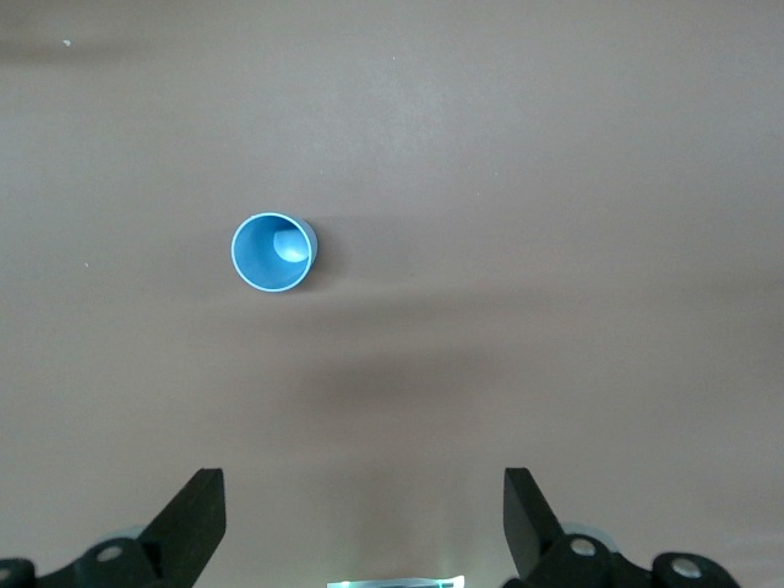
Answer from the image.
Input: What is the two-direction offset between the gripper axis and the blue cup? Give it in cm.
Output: left by 13.7 / up by 9.1
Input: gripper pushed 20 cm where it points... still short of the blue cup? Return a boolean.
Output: True
